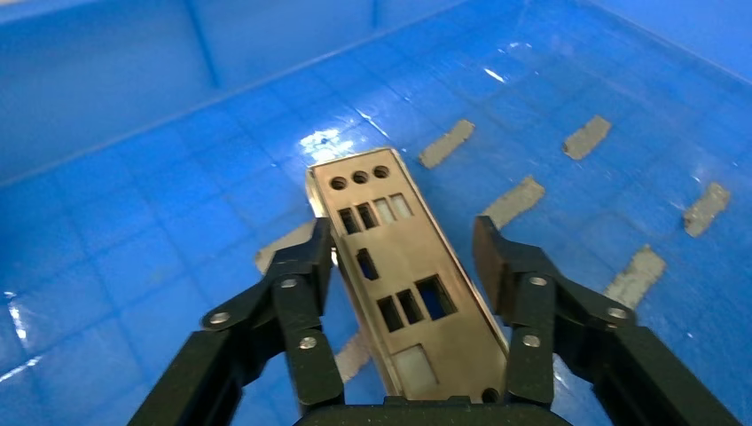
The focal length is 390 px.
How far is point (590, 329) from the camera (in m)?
0.104
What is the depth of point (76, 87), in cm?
17.2
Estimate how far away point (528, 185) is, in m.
0.196
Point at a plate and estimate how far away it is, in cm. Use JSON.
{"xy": [399, 275], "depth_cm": 15.2}
